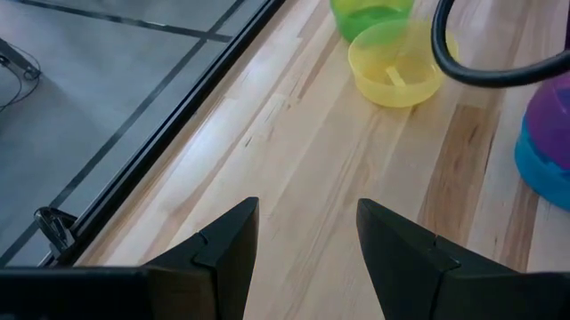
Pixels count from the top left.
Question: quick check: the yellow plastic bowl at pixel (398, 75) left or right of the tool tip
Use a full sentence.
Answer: The side of the gripper that the yellow plastic bowl at pixel (398, 75) is on is the right.

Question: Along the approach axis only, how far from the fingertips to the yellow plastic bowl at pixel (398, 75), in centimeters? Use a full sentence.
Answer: Looking down the gripper's axis, the fingertips are behind the yellow plastic bowl at pixel (398, 75) by 28.6 centimetres.

